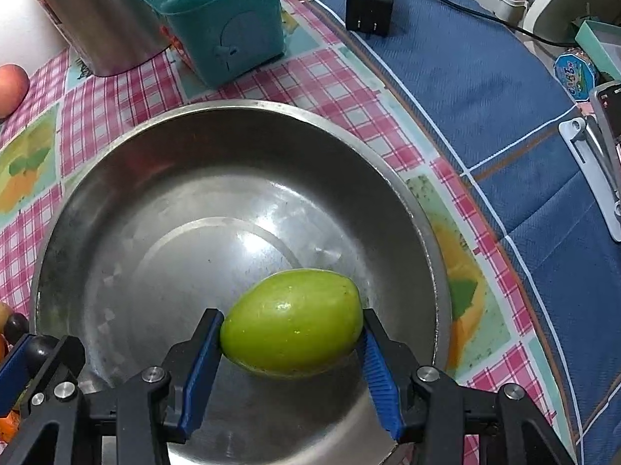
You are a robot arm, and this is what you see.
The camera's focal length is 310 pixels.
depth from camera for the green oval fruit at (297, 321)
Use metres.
The camera is 0.092 m from the green oval fruit at (297, 321).
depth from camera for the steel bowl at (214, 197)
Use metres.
The camera is 0.183 m from the steel bowl at (214, 197).
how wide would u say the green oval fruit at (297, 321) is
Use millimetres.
Just about 48 mm.
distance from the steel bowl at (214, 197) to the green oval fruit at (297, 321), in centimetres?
approx 11.4 cm
